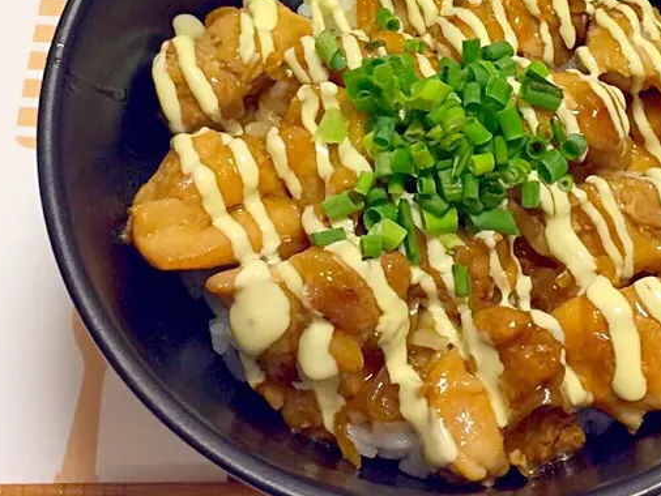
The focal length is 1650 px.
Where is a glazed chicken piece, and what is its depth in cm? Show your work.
Location: (244, 186)
Opposite edges: (135, 243), (362, 123)
Apparent size = sqrt((362 - 135)^2 + (243 - 123)^2) = 257 px
Physical size ≈ 5.2 cm
Depth = focal length * physical size / apparent size = 1650 * 5.2 / 257 = 33.4 cm
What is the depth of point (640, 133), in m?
0.358
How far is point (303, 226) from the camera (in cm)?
33.0
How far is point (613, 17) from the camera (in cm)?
36.1
